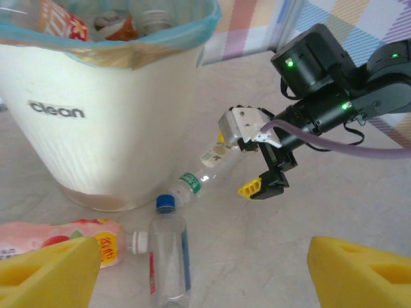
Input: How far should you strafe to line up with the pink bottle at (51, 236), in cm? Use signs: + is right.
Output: -19.3
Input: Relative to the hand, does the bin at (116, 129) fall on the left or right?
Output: left
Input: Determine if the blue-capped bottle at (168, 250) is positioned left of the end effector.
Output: yes
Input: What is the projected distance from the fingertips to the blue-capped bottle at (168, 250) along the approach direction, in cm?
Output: 18.7
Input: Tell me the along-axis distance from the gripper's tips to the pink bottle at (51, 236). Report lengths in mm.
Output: 175
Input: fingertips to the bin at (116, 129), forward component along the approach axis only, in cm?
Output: 17.5
